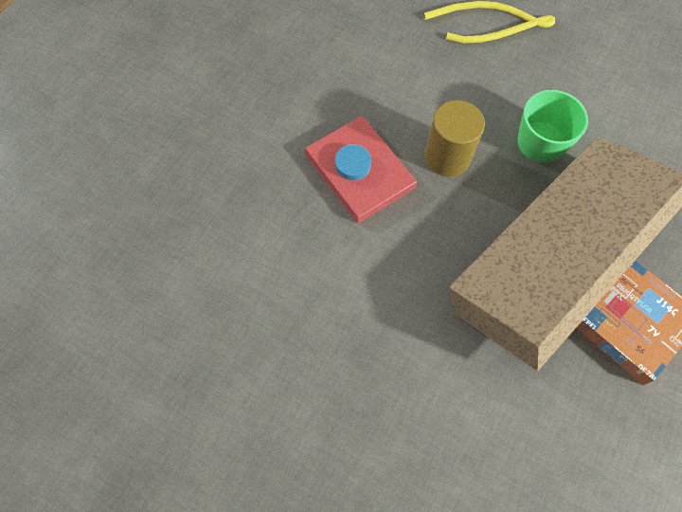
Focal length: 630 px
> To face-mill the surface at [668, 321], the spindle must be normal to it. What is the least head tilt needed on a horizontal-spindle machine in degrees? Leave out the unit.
90
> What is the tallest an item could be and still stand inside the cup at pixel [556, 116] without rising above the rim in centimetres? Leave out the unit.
3
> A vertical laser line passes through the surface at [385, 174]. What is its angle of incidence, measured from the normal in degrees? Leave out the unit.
0
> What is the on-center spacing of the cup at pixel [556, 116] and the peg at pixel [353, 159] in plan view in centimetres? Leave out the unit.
16
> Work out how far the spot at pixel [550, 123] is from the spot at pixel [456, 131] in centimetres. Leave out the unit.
11
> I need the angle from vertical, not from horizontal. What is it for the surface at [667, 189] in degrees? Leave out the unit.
70
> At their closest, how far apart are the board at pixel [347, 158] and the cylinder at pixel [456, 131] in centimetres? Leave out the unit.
2
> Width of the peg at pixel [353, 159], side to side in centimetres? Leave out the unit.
3
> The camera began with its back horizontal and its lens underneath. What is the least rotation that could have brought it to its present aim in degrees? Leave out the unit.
22
